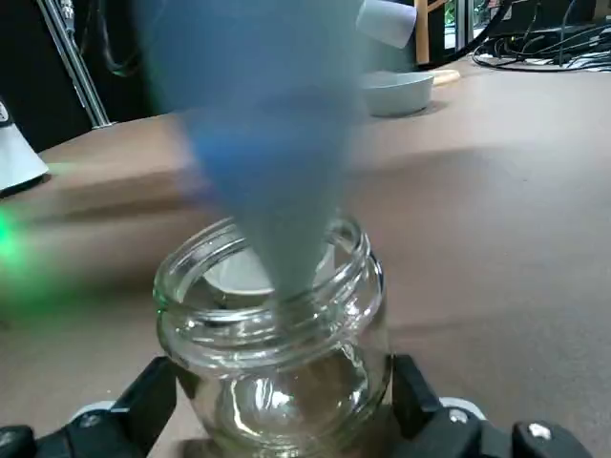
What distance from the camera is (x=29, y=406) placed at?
0.178m

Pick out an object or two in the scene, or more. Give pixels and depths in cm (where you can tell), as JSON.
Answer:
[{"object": "pale green IKEA spoon", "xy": [277, 200], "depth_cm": 12.5}, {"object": "transparent spice bottle", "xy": [277, 382]}]

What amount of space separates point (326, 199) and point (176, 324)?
0.065 meters

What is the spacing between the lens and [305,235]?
129mm

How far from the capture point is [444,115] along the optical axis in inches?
20.74

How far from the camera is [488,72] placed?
793mm

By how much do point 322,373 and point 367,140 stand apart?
1.338 ft

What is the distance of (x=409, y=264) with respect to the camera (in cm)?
22.4

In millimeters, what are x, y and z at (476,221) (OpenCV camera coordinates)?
(117, -6, 254)

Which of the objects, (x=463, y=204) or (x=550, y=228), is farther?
(x=463, y=204)

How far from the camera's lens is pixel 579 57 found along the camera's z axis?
731 mm

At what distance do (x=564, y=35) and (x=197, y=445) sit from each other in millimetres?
999

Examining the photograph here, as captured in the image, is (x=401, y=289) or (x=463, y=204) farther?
(x=463, y=204)

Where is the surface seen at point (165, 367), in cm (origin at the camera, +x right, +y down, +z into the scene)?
(-5.0, 4.9, 13.1)

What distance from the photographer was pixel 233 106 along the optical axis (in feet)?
0.394

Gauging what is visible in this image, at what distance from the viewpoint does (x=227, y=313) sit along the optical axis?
11.3 centimetres

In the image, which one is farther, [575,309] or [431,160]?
[431,160]

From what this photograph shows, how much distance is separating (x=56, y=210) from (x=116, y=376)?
0.368m
